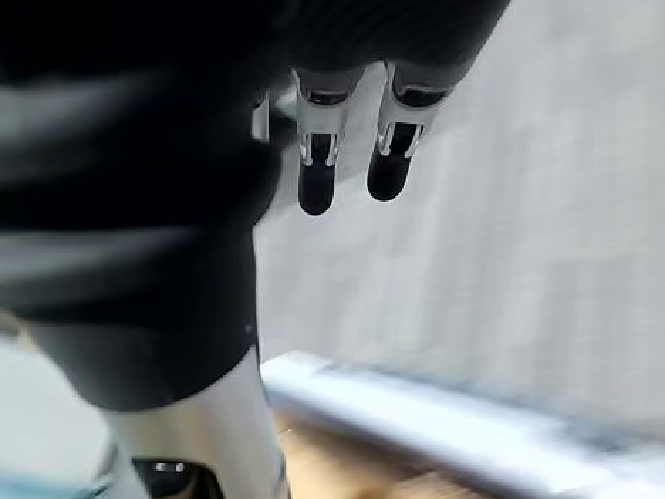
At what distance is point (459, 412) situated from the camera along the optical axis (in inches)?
9.50

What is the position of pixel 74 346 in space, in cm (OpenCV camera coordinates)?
(-4.1, 1.5, 6.3)

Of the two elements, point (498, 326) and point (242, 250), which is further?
point (498, 326)

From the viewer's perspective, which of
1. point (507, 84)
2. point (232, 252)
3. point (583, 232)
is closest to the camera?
point (232, 252)

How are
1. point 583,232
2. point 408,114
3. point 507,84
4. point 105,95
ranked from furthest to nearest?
point 507,84, point 583,232, point 408,114, point 105,95

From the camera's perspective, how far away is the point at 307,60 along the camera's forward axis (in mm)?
64

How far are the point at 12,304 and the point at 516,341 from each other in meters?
0.742

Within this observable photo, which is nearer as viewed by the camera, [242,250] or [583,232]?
[242,250]

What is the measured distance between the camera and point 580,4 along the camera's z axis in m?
0.900

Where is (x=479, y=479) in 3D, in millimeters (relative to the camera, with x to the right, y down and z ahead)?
(68, 108, 202)

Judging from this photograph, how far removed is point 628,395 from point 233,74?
0.666 meters

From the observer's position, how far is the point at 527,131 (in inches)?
34.16

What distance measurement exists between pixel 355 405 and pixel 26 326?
24.0cm

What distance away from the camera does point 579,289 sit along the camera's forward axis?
2.191 feet

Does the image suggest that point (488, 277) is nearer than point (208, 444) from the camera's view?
No

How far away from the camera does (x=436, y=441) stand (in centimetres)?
22.7

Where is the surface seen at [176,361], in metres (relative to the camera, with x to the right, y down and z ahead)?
(-0.026, 0.019, 0.069)

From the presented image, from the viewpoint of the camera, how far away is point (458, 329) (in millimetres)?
803

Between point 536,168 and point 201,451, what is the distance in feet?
2.790

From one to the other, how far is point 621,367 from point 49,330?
2.218ft

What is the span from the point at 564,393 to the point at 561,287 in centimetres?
15.8

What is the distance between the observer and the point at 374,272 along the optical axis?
1.067 metres

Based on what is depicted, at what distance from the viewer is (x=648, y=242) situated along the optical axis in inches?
24.61
